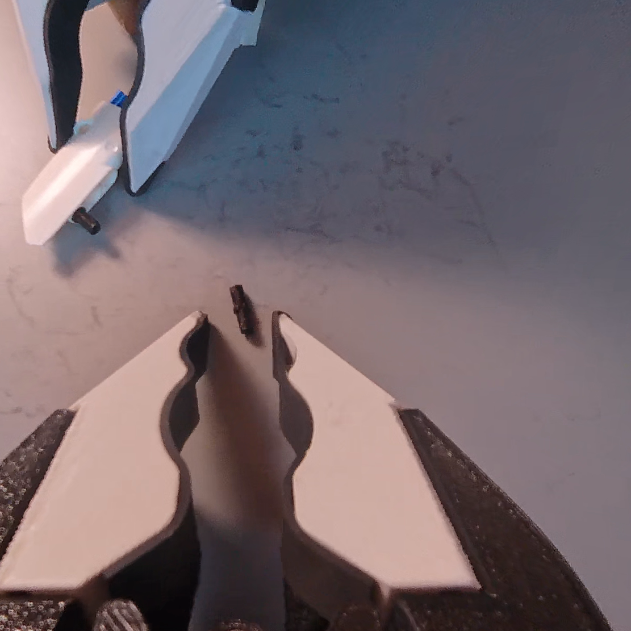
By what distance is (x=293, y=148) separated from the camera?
0.179m

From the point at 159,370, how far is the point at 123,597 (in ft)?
0.178

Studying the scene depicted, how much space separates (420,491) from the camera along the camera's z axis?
0.258ft

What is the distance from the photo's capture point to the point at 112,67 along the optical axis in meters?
0.177

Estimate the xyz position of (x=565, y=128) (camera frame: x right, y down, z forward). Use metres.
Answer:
(0.091, -0.068, 0.200)

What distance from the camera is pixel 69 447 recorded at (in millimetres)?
78

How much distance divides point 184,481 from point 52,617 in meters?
0.028

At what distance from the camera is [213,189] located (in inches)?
6.62

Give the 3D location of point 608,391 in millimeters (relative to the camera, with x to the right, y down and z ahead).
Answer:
(96, 27, 169)

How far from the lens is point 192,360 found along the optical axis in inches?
4.27

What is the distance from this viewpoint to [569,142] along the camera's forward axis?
199 mm

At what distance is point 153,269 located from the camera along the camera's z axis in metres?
0.155

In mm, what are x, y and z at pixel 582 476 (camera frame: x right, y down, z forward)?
(84, 54, 157)

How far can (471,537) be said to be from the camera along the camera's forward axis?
7.1 centimetres
